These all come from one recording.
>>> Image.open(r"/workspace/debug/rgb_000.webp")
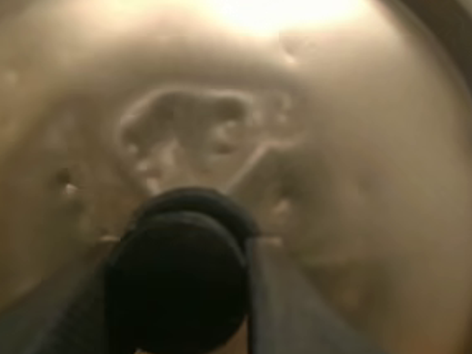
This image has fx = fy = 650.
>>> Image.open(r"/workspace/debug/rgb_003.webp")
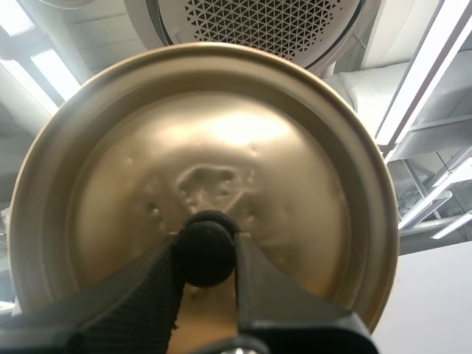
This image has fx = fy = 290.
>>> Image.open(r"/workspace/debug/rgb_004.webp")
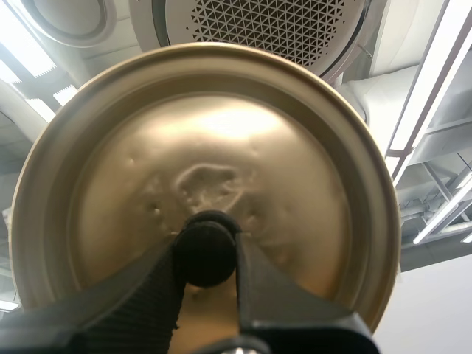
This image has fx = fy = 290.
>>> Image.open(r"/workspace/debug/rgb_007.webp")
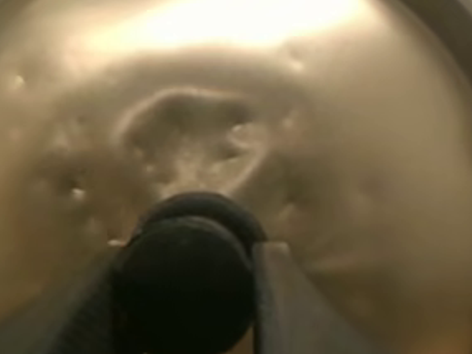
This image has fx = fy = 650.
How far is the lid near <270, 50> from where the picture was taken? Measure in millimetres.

Approx. 145 millimetres

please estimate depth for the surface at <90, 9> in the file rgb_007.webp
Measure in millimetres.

Approx. 146 millimetres

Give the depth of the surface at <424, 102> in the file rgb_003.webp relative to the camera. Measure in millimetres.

Approx. 1978 millimetres

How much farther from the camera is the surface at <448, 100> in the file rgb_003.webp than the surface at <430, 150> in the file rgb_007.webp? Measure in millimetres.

2200 millimetres

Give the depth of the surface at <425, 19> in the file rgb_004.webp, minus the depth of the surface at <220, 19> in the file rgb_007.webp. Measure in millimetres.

1860 millimetres

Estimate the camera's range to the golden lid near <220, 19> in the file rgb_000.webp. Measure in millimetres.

Approx. 146 millimetres

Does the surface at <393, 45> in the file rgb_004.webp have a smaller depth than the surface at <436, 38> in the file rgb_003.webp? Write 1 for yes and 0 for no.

0

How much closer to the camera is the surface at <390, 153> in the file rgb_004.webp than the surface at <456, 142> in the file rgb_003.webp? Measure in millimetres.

473 millimetres

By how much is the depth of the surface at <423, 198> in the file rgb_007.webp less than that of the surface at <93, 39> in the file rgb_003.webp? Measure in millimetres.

2123 millimetres

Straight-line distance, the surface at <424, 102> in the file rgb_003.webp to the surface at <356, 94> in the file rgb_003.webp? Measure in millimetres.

Approx. 490 millimetres

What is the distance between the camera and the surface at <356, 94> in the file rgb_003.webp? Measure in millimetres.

Approx. 2287 millimetres

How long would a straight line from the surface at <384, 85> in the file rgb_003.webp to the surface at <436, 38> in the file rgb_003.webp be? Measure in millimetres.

Approx. 745 millimetres

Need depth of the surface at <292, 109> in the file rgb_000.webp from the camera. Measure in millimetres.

Approx. 146 millimetres

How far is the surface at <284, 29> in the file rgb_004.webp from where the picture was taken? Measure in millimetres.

Approx. 1204 millimetres

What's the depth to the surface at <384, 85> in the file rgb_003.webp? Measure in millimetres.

Approx. 2292 millimetres

